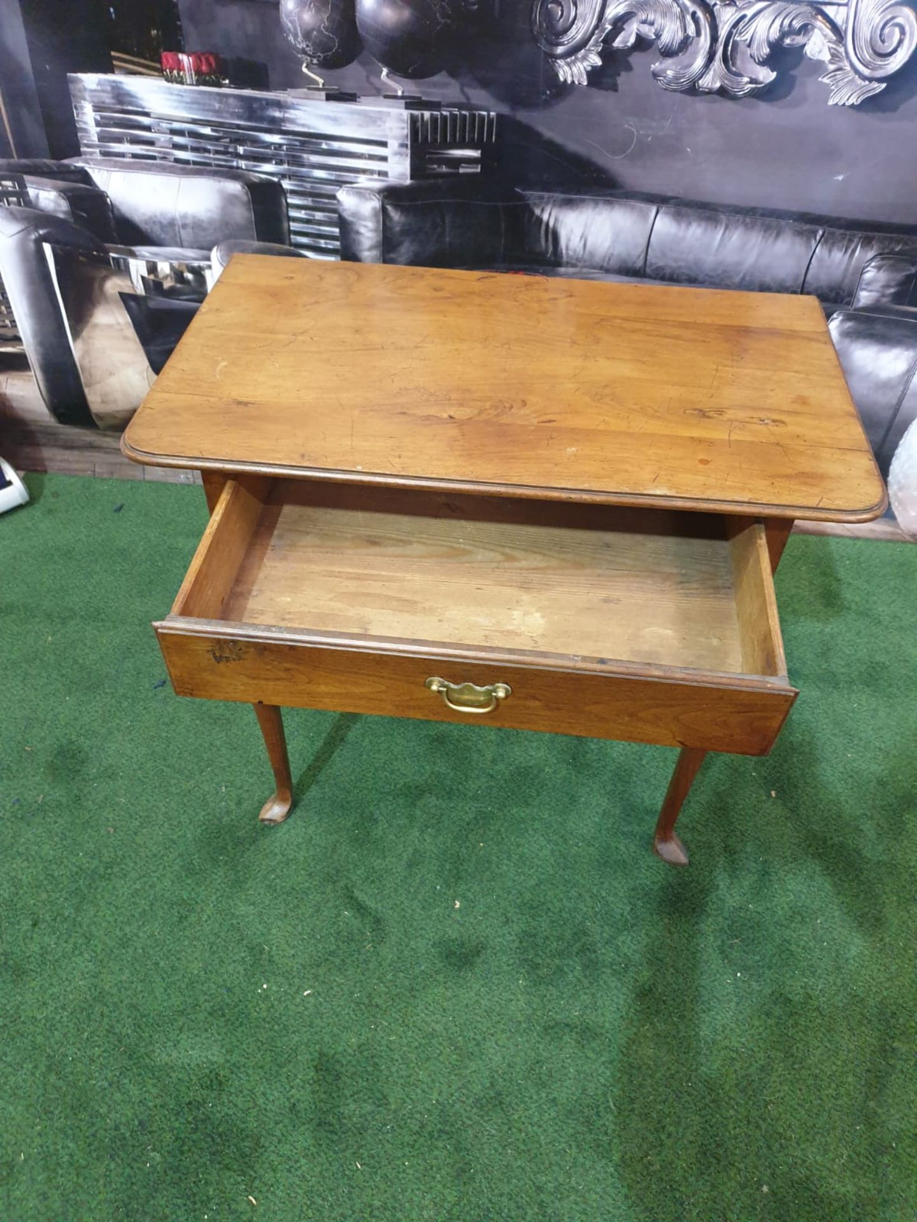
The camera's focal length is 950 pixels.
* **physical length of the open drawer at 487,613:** 0.665 meters
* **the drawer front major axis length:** 0.599 meters
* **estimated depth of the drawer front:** 0.937 meters
